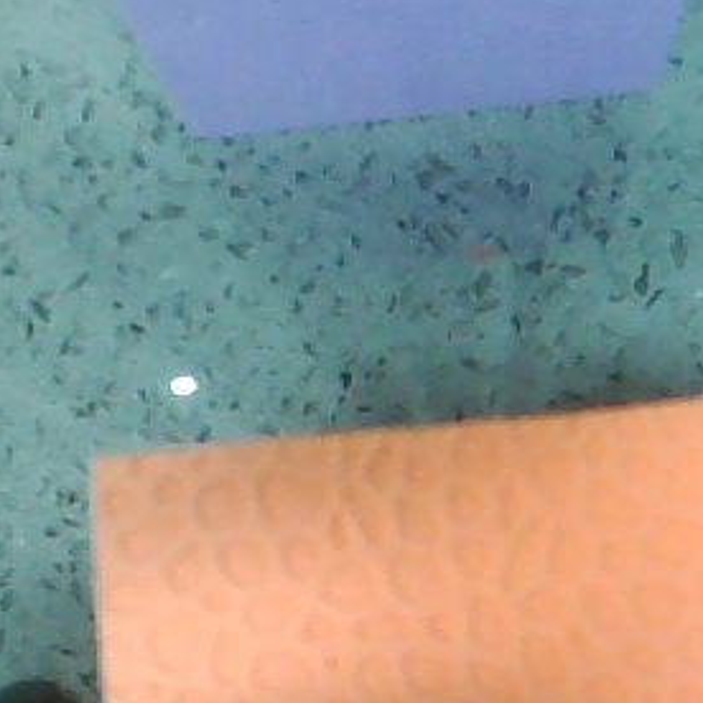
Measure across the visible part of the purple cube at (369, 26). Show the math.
True span ≈ 6.0 cm
Edges: (136, 26), (673, 26)
Apparent span = 673 - 136 = 537 px
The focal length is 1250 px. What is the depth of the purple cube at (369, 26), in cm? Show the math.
Depth = focal length × true span / apparent span = 1250 × 6.0 / 537 = 14.0 cm
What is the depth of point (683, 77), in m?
0.161
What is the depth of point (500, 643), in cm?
8.9
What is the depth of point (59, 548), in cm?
15.0
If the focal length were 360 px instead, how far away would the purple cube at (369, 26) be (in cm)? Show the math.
Depth = focal length × true span / apparent span = 360 × 6.0 / 537 = 4.0 cm
